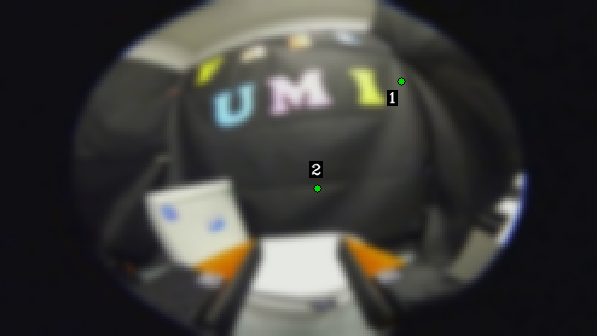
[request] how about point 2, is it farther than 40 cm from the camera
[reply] Yes
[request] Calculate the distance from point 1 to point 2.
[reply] Around 104.5 cm
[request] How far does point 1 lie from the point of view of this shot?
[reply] Around 71.1 cm
